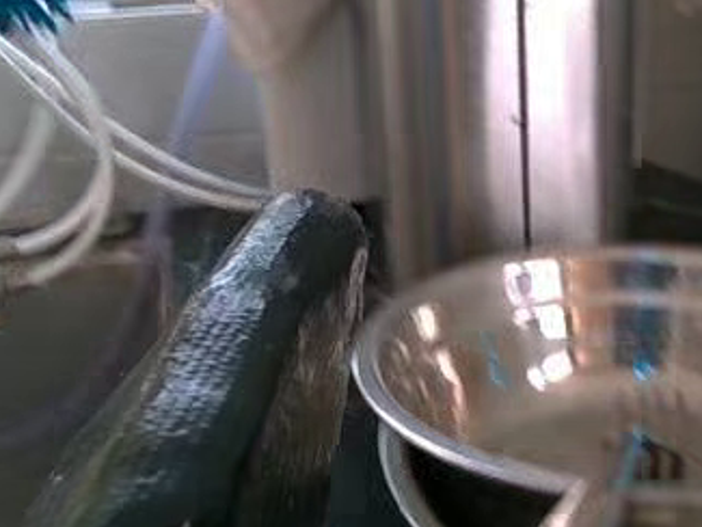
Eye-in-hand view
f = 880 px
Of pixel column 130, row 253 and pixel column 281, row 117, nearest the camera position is pixel column 281, row 117.
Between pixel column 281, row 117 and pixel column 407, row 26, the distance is 12.9 cm.
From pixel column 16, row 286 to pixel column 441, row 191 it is 20.5 cm.
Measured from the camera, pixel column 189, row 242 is 50.3 cm away.
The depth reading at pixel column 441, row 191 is 34.1 cm.
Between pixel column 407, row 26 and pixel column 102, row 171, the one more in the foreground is pixel column 407, row 26.
